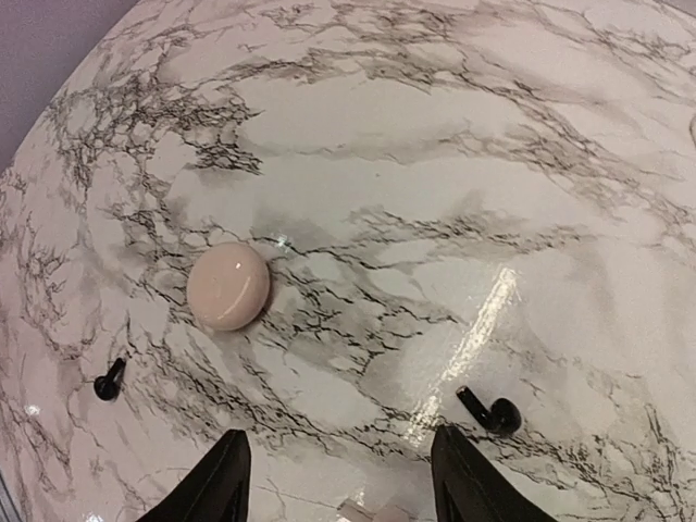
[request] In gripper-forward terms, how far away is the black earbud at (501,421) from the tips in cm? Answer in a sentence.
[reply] Counting only the direction the gripper points, the black earbud at (501,421) is ahead of the jaw tips by 3 cm.
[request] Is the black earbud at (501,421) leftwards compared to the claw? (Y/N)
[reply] N
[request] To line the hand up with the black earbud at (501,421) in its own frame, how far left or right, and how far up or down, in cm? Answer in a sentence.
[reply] Aligning the claw with the black earbud at (501,421) in the gripper's frame takes 7 cm right and 3 cm down.
